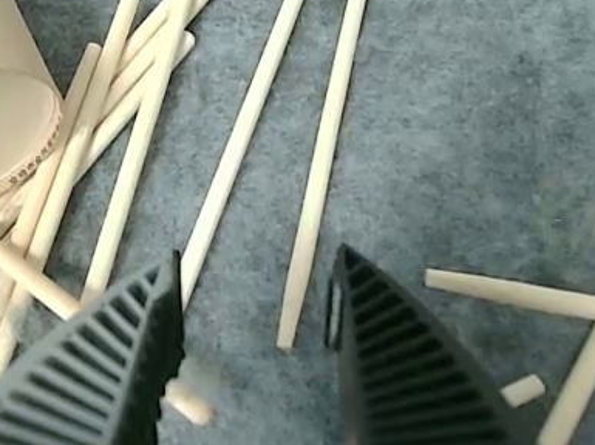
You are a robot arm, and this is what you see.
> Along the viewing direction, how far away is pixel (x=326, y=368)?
roughly 17.6 centimetres
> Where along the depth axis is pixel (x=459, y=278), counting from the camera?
roughly 17.7 centimetres
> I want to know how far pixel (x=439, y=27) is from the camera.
roughly 20.9 centimetres
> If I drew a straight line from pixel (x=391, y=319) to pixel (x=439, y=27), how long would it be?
roughly 12.6 centimetres
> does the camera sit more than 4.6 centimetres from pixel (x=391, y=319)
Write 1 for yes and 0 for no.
1
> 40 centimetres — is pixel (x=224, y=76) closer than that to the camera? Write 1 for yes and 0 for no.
1
